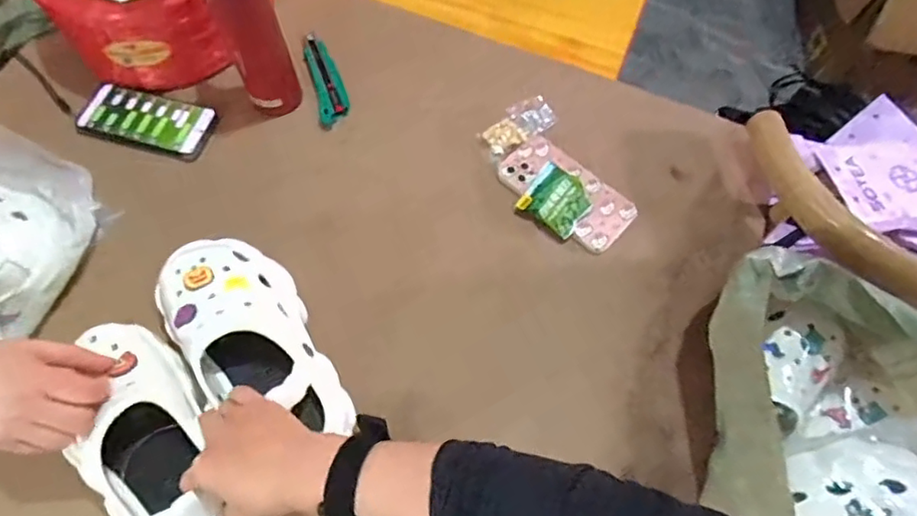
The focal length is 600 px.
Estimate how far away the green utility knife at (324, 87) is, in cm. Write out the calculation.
Edge pixels: (311, 33), (334, 125)
Actual size parallel to the image plane ≈ 12.3 cm
Size in pixels = √((334 − 311)² + (125 − 33)²) = 95 px
Distance = focal length × actual size / size in pixels = 600 × 12.3 / 95 = 77.7 cm
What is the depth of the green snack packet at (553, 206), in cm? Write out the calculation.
Edge pixels: (532, 181), (582, 218)
Actual size parallel to the image plane ≈ 7.3 cm
Size in pixels = √((582 − 532)² + (218 − 181)²) = 62 px
Distance = focal length × actual size / size in pixels = 600 × 7.3 / 62 = 70.6 cm
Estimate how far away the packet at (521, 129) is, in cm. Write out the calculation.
Edge pixels: (486, 143), (549, 105)
Actual size parallel to the image plane ≈ 9.3 cm
Size in pixels = √((549 − 486)² + (143 − 105)²) = 74 px
Distance = focal length × actual size / size in pixels = 600 × 9.3 / 74 = 75.4 cm
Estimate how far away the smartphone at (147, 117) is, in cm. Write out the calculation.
Edge pixels: (84, 106), (210, 138)
Actual size parallel to the image plane ≈ 16.0 cm
Size in pixels = √((210 − 84)² + (138 − 106)²) = 130 px
Distance = focal length × actual size / size in pixels = 600 × 16.0 / 130 = 73.8 cm
